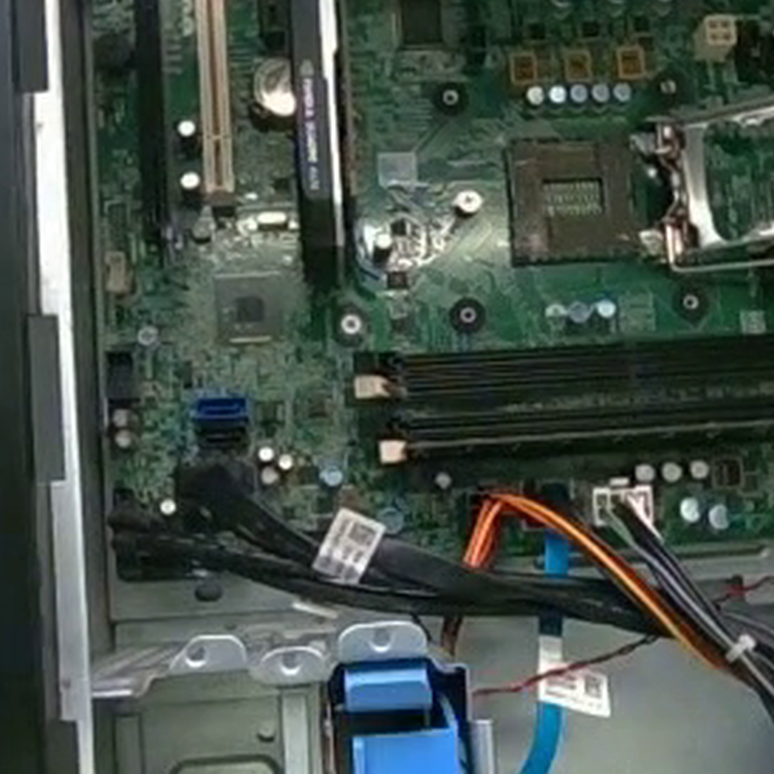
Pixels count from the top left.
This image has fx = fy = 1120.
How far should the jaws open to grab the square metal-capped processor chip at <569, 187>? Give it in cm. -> Close to 4 centimeters.
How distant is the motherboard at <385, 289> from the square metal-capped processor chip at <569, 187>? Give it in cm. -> roughly 7 centimeters
